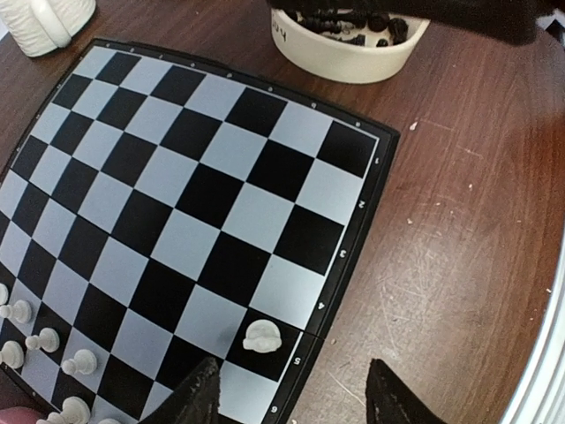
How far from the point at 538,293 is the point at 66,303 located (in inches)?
13.71

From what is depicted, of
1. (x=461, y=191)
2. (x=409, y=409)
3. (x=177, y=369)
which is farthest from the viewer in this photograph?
(x=461, y=191)

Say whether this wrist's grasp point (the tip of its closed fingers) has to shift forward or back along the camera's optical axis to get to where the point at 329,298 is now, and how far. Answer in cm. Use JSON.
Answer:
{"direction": "forward", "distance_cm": 6.5}

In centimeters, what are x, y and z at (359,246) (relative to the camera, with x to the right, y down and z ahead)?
(4.0, 1.5, 16.8)

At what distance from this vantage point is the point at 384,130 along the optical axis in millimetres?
186

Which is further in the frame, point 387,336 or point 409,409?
point 387,336

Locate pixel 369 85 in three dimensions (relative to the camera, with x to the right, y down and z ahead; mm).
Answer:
(62, -108, 214)

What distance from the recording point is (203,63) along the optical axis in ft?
0.628

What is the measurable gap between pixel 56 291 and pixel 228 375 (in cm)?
12.2

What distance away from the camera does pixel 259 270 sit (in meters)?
0.159

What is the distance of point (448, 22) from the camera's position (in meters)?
0.062

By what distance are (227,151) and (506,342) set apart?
242 mm

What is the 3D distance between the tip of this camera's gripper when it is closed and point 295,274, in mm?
71

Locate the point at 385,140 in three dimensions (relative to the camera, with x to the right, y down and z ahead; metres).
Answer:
(0.062, -0.053, 0.184)

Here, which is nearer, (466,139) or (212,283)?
(212,283)

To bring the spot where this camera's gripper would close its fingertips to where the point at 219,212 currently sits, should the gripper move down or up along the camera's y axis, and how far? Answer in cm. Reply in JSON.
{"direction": "up", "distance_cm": 5.8}

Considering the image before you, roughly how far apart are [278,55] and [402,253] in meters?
0.180

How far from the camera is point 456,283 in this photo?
0.180m

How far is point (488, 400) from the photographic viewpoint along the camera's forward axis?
160 mm

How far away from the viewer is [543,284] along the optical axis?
184 millimetres

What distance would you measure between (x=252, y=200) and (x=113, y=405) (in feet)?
0.503

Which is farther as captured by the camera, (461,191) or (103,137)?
(461,191)

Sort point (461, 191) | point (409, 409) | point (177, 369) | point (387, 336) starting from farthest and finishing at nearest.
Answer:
point (461, 191), point (387, 336), point (177, 369), point (409, 409)

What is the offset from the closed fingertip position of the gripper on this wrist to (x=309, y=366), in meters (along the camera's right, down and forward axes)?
(0.009, 0.027, 0.056)

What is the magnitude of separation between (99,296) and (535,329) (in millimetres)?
318

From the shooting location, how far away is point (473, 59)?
23.7 centimetres

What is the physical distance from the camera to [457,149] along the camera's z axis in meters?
0.206
